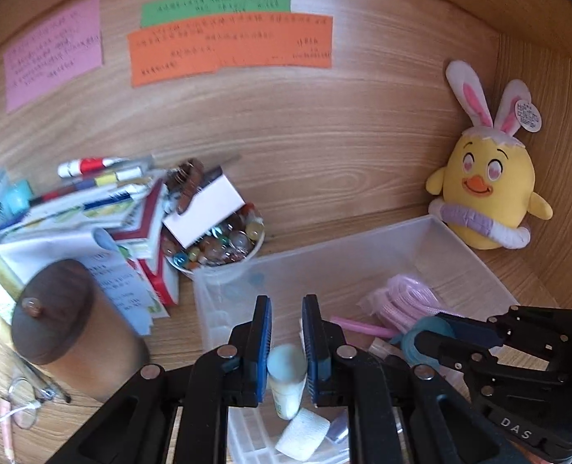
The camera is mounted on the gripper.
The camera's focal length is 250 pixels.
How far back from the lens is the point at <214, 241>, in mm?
About 242 mm.
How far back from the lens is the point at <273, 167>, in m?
About 0.296 m.
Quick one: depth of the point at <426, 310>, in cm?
About 20.5 cm.
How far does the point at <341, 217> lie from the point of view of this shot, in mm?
About 370 mm.
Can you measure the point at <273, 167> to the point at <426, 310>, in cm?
About 23.0 cm.
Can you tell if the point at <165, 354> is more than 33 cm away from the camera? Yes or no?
No.
